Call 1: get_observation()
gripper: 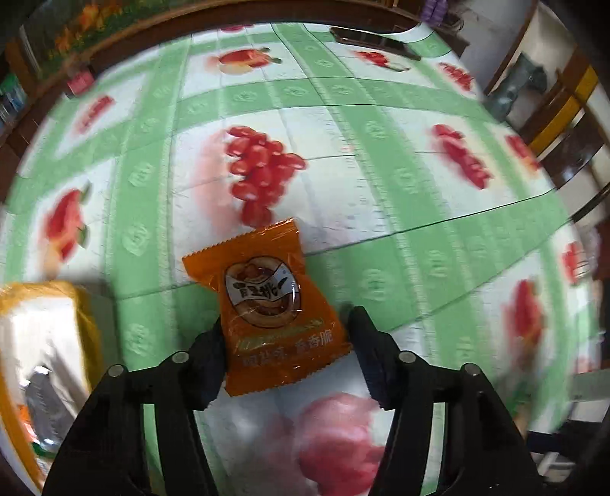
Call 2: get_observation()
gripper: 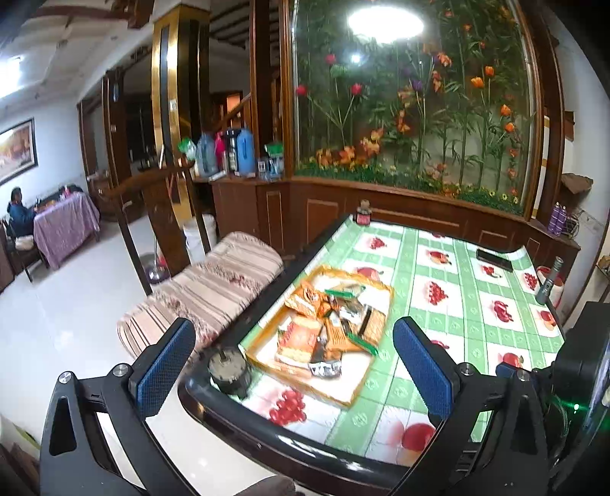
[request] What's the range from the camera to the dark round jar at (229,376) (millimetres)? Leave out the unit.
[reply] 288
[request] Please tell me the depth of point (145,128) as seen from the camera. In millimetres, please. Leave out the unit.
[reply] 3212
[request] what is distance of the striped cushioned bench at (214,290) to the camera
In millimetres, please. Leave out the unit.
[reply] 829
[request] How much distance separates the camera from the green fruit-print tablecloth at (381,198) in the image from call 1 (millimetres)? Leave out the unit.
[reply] 152
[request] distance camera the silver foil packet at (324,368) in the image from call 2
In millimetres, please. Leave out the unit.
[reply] 329
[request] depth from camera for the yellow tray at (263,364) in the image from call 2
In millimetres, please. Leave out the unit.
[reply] 318
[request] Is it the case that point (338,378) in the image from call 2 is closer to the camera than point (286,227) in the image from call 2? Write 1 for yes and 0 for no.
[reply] 1
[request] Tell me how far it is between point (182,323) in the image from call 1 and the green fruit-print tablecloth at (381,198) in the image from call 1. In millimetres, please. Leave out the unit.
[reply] 150
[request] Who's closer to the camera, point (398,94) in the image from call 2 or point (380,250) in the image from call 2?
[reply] point (380,250) in the image from call 2
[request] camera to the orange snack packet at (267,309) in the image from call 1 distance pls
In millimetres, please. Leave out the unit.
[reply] 98
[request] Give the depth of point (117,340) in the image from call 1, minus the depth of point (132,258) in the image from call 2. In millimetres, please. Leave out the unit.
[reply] -643
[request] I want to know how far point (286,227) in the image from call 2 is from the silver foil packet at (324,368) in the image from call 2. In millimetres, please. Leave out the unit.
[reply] 1516
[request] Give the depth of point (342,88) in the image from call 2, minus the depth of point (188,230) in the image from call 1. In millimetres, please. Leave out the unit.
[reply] 1078
